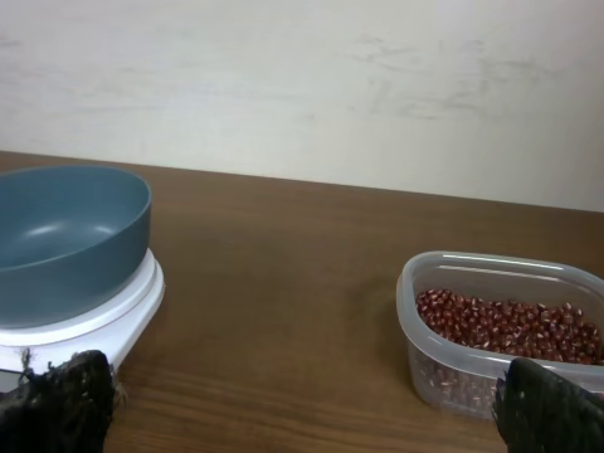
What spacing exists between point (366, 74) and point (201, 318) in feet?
1.26

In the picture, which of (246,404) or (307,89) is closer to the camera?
(246,404)

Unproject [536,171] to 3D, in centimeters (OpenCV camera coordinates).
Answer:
(33.4, -7.8, 57.1)

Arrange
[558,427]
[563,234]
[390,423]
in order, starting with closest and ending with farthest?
[558,427] → [390,423] → [563,234]

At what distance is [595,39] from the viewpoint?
486mm

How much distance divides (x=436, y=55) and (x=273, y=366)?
43.6 cm

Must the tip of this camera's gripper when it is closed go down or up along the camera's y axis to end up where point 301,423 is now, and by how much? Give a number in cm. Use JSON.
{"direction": "down", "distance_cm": 9.8}

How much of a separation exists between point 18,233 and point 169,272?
13.4cm

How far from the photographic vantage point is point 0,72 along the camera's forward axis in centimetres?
62.9

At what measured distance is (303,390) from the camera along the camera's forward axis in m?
0.30

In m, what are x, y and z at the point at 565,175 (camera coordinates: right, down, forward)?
(0.374, -0.072, 0.567)

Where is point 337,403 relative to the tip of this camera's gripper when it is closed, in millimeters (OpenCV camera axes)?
(24, 91, 194)

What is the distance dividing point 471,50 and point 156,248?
1.493 ft

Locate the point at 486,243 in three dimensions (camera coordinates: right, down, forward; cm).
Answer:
(22.4, 2.1, 49.0)

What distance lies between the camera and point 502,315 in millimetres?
315

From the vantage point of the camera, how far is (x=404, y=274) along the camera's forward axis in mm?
299

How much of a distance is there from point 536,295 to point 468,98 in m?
0.32

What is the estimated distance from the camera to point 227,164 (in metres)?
0.64

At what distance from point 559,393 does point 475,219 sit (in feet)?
1.67

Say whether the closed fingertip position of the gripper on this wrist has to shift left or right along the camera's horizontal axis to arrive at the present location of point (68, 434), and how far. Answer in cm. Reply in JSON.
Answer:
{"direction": "left", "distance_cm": 4.8}

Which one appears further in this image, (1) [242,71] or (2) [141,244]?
(1) [242,71]

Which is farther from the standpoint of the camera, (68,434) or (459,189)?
(459,189)

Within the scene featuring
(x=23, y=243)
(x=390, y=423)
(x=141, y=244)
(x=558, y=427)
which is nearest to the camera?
(x=558, y=427)

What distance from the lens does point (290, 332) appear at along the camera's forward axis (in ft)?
1.14

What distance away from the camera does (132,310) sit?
12.95 inches

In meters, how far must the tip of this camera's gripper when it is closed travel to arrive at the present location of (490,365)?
0.18

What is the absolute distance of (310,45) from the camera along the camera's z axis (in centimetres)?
54.2
